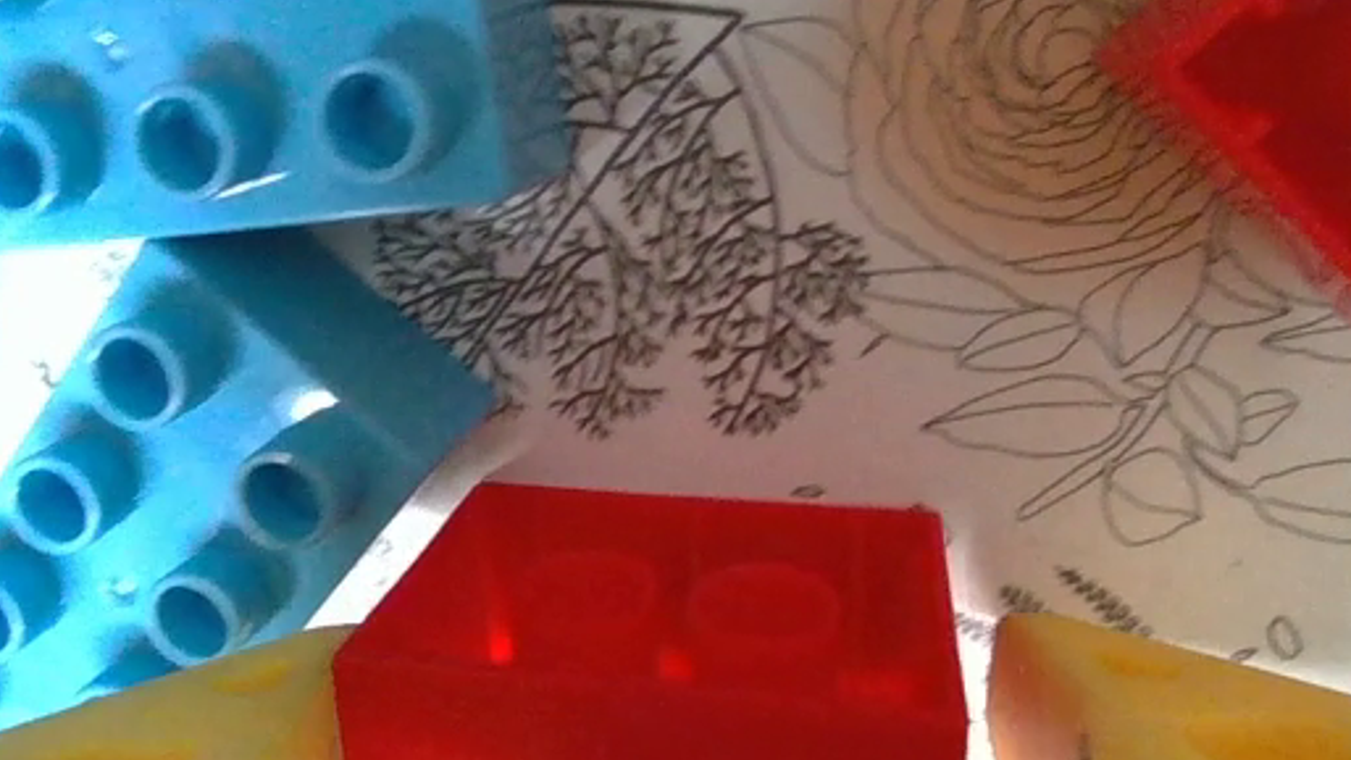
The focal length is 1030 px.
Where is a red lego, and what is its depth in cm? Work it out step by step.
Location: (655, 698)
Edge pixels: (334, 678), (966, 718)
Apparent span = sqrt((966 - 334)^2 + (718 - 678)^2) = 633 px
Actual span ≈ 4.8 cm
Depth = focal length * actual span / apparent span = 1030 * 4.8 / 633 = 7.8 cm
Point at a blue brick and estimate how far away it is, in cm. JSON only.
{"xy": [258, 19], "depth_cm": 7.9}
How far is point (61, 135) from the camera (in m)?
0.082
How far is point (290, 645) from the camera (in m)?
0.084
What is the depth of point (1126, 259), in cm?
9.1
